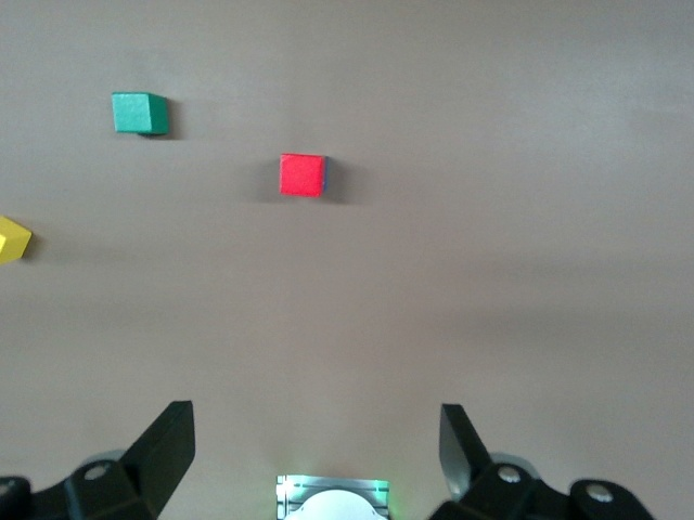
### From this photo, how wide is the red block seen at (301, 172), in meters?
I'd put it at 0.059 m.

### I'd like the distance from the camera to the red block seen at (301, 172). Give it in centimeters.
It's roughly 52.6 cm from the lens.

